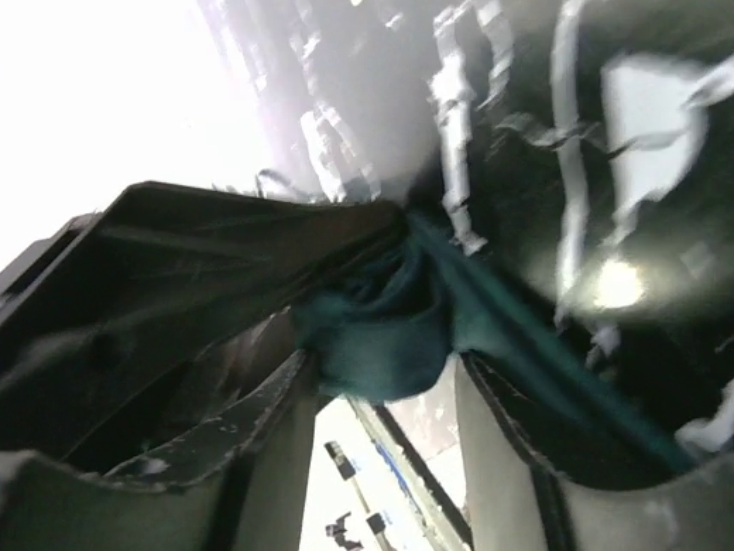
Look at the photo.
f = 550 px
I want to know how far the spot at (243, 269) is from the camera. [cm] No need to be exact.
14
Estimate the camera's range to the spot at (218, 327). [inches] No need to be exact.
5
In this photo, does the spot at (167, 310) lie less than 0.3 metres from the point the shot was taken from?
Yes
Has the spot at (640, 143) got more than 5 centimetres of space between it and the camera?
Yes
